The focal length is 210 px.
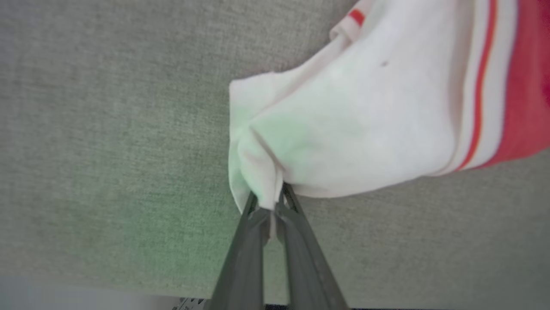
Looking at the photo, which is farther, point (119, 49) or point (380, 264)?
point (380, 264)

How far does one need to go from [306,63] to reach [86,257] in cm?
15.1

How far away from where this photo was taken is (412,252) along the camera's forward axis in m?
0.12

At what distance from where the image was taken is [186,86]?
97 millimetres

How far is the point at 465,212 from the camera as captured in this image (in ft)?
0.39

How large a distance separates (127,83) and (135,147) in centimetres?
3.0

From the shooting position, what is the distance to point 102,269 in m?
0.11

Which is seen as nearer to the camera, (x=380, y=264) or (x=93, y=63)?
(x=93, y=63)

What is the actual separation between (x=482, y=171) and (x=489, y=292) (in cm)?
8.6

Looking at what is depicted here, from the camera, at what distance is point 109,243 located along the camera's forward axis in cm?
10.9

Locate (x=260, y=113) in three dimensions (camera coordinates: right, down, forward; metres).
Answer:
(-0.006, -0.017, 0.098)

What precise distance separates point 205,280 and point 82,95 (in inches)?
4.39

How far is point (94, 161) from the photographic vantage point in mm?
100

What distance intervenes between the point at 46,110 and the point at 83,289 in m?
0.10

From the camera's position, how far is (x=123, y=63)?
3.70 inches

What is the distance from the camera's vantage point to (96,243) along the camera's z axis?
10.8 centimetres

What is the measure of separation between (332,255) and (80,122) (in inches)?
5.65

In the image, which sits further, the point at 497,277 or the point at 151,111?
the point at 497,277

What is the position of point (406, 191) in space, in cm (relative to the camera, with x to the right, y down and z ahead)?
(7.1, 2.3, 11.4)

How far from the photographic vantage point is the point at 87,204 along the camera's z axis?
0.10 metres

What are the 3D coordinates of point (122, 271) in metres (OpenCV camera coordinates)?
(-0.082, 0.066, 0.112)
